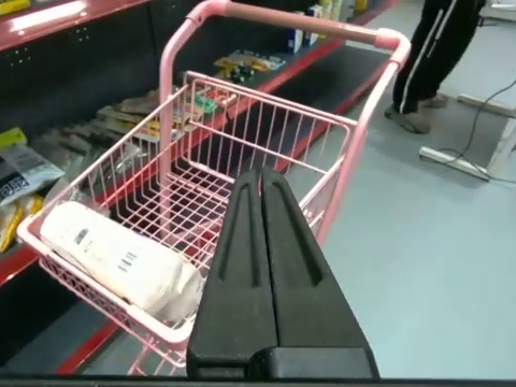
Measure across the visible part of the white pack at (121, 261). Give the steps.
Physical size: about 7.4 cm
Endpoints: (106, 287), (137, 234)
Apparent size = sqrt((137 - 106)^2 + (287 - 234)^2) = 61 px
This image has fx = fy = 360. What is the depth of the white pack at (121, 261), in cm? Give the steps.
Distance = focal length * physical size / apparent size = 360 * 7.4 / 61 = 43.7 cm
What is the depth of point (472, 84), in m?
1.922
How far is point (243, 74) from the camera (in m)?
1.209
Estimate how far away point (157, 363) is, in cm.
103.6
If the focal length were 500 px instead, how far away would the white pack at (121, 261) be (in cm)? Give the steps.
Distance = focal length * physical size / apparent size = 500 * 7.4 / 61 = 60.7 cm
